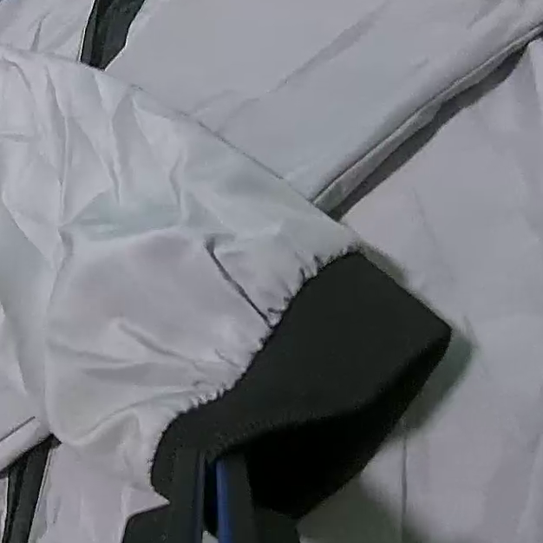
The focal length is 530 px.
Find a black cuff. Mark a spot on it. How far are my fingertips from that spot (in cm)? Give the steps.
Where the fingertips would meet: pixel (212, 475), depth ≈ 12.9 cm
Black cuff: pixel (355, 344), depth ≈ 14.2 cm
Forward = object depth - fingertip depth = 14.2 - 12.9 = 1.3 cm
Right of the fingertips ≈ 3.9 cm
Down from the fingertips ≈ -3.2 cm
Straight-line distance = √(forward² + right² + down²) = √(1.3² + 3.9² + (-3.2)²) = 5.2 cm
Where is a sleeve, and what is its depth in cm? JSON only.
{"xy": [176, 313], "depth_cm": 17.6}
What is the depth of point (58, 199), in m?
0.25
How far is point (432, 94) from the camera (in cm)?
17.2
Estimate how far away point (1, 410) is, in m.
0.24
